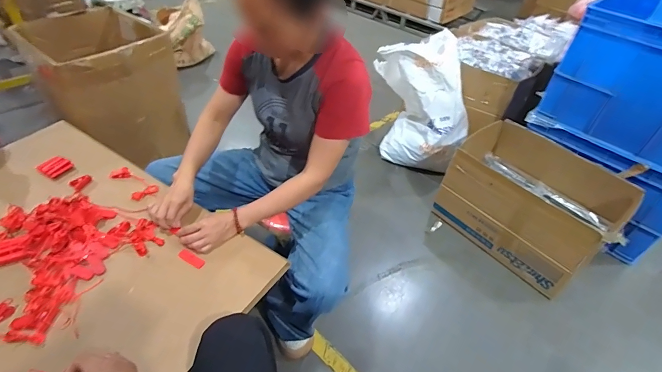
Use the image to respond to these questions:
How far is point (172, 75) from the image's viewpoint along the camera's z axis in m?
1.205

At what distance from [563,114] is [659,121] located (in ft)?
0.896

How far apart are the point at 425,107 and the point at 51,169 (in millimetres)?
1260

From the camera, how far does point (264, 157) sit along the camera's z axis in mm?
1042

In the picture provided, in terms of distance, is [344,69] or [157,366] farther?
[344,69]

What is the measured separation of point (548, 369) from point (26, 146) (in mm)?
1590

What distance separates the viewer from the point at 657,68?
3.685 feet

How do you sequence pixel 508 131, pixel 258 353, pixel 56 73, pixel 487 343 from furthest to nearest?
1. pixel 508 131
2. pixel 487 343
3. pixel 56 73
4. pixel 258 353

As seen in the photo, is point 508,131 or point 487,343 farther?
point 508,131

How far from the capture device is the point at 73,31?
128.6cm

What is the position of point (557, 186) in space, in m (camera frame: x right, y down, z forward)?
(0.881, 0.003, 1.421)

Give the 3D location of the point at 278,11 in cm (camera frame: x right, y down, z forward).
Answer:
(-9.0, -29.9, 62.5)

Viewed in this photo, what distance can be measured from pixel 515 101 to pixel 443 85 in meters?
0.481

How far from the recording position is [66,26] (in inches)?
50.15

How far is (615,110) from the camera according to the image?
124.7 centimetres

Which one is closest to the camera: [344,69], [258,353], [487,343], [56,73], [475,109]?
[258,353]

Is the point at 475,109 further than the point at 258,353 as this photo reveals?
Yes

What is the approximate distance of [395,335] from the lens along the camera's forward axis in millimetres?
1177

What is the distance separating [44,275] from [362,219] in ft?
3.505

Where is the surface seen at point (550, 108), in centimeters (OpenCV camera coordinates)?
(82.3, -29.0, 137.4)

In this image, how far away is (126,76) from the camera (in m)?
1.110

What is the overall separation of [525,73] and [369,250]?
1046mm

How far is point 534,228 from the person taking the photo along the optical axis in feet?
3.945
